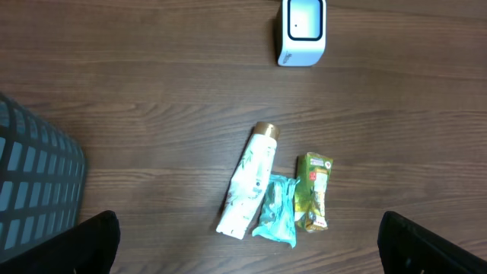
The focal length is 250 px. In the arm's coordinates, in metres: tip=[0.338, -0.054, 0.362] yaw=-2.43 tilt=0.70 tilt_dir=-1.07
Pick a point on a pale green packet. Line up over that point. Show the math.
Pale green packet: at (276, 228)
Spot straight below the gripper: (207, 200)
Offset right in the picture ~ 0.118 m
Offset up in the picture ~ -0.045 m
Picture right, in the arm's axes = (cos(yaw), sin(yaw)) = (cos(-2.43), sin(-2.43)) = (-0.757, -0.653)
Picture up, in the arm's axes = (-sin(yaw), cos(yaw)) = (0.653, -0.757)
Move = offset right * picture right + offset up * picture up = 0.118 * (-0.757, -0.653) + (-0.045) * (0.653, -0.757) = (-0.119, -0.043) m
New position = tip + move = (0.338, -0.054) + (-0.119, -0.043) = (0.219, -0.097) m
Length of the move = sqrt((-0.119)**2 + (-0.043)**2) = 0.127 m
Lined up to begin with (within 0.02 m)? 0.127 >= 0.02, so no
